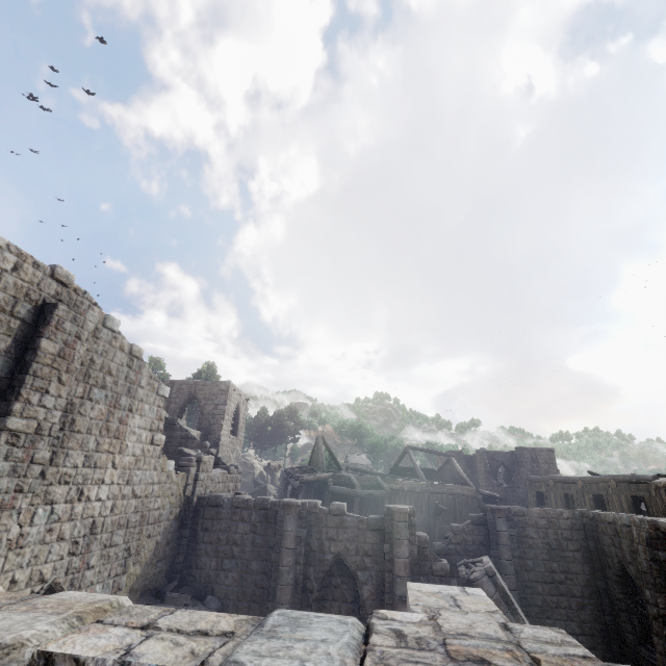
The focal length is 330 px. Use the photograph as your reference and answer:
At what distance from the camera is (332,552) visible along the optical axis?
14.0m

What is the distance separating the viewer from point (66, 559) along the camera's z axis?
375 inches

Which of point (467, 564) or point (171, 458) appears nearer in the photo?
point (467, 564)

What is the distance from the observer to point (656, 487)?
1834cm

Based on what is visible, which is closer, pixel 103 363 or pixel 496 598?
pixel 103 363

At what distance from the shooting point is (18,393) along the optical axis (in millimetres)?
8000

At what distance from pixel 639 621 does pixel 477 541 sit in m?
6.69

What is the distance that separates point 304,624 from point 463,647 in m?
0.93

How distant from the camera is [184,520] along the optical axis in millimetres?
15008

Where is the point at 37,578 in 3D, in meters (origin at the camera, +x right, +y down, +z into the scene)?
(-7.74, 6.43, 8.73)

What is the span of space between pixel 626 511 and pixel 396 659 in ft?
85.6

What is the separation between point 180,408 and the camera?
2861 centimetres

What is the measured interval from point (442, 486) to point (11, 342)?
30.2 metres

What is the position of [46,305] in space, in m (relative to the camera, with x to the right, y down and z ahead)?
(-7.76, -0.75, 9.02)

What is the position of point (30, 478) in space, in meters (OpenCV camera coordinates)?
(-7.46, 3.58, 8.22)

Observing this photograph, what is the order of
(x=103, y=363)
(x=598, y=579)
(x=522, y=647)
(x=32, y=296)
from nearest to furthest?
(x=522, y=647), (x=32, y=296), (x=103, y=363), (x=598, y=579)

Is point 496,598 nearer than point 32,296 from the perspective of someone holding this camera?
No

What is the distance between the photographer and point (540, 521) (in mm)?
17500

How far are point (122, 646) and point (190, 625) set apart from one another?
1.35 ft

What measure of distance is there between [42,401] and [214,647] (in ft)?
31.2

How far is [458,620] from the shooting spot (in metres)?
2.25

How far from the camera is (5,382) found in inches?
317

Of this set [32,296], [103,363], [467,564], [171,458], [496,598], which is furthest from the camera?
[171,458]
